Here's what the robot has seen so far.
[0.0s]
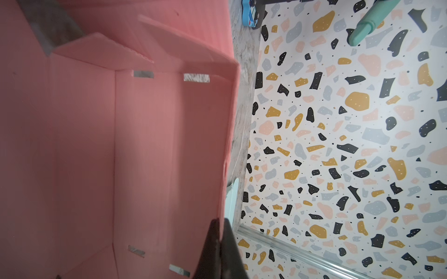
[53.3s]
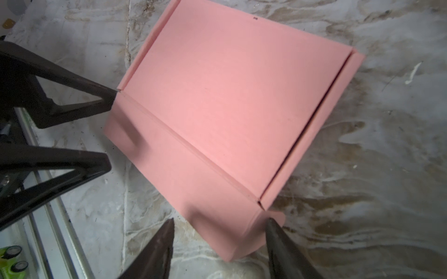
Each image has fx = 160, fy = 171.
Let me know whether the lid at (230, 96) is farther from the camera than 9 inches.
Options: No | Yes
No
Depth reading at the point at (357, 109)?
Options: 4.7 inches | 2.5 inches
4.7 inches
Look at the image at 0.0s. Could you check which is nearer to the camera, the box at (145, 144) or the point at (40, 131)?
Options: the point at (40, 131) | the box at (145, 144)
the point at (40, 131)
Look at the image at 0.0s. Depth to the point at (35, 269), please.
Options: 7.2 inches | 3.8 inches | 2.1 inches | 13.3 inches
3.8 inches
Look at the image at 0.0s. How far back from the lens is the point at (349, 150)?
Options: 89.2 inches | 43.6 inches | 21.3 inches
21.3 inches
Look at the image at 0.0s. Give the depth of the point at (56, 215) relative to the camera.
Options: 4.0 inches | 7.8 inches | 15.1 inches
4.0 inches
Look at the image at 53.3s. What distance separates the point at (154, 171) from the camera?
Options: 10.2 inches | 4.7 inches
4.7 inches
